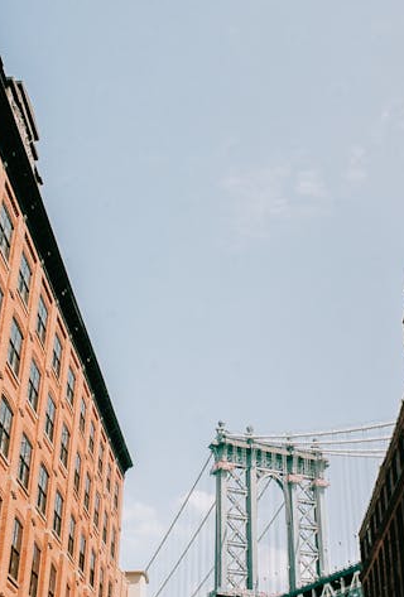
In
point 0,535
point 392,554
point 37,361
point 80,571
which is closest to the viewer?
point 0,535

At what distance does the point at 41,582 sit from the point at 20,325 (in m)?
10.5

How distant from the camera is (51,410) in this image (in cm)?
4089

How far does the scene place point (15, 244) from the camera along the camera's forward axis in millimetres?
35225

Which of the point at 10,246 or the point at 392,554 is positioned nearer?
the point at 10,246

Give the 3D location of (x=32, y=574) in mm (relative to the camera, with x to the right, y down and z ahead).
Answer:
(-6640, 10830, 36274)

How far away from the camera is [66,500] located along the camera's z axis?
42.9 metres

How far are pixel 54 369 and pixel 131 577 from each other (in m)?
33.6

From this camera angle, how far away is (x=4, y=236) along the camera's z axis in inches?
1340

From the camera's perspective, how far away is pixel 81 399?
4715cm

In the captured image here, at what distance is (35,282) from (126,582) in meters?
32.6

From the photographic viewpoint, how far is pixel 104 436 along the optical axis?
54.5 m

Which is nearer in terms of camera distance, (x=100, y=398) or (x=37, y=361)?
(x=37, y=361)

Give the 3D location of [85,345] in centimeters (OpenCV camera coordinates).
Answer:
(-593, 238, 4702)

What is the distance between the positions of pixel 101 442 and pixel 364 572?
29.7 metres

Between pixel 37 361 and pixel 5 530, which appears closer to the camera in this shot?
pixel 5 530

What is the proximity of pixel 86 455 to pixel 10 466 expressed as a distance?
1524cm

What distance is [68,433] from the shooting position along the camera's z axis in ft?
146

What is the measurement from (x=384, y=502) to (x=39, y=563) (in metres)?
30.7

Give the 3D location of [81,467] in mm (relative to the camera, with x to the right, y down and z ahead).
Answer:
(-6143, 8637, 47174)

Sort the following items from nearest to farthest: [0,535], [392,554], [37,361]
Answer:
[0,535], [37,361], [392,554]

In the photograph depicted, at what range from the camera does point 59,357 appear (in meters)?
43.0

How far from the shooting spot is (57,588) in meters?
40.1
